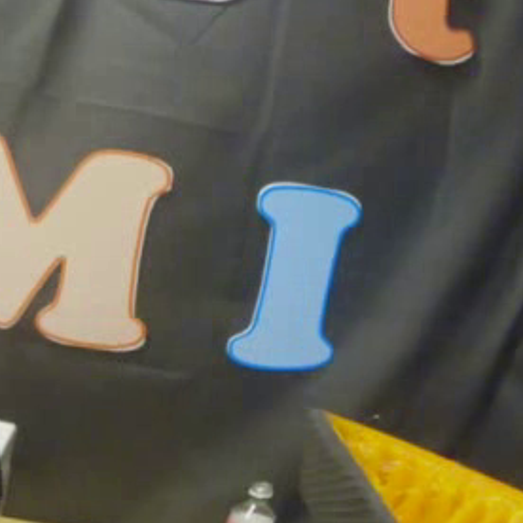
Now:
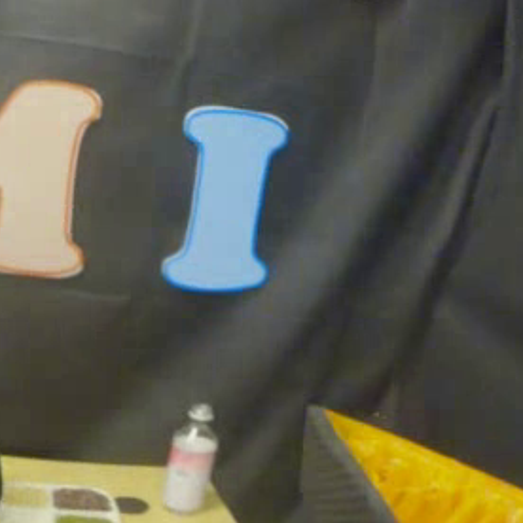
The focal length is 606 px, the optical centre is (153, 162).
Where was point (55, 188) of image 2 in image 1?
[121, 260]
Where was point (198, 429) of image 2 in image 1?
[255, 506]
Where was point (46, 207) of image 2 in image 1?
[110, 279]
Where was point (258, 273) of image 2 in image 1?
[324, 353]
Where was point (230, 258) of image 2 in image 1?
[296, 337]
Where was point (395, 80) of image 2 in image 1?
[466, 155]
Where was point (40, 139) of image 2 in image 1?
[108, 209]
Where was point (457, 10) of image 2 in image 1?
out of view
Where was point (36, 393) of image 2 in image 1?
[90, 466]
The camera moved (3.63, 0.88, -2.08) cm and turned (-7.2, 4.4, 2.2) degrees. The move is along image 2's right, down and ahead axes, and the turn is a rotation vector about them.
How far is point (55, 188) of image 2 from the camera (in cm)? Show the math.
Same point in image 1: (121, 260)
Lens distortion: too large to triangulate
Estimated depth ≈ 87.5 cm
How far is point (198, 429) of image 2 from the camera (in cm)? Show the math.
Same point in image 1: (255, 506)
Lens distortion: too large to triangulate
Estimated depth ≈ 75.7 cm
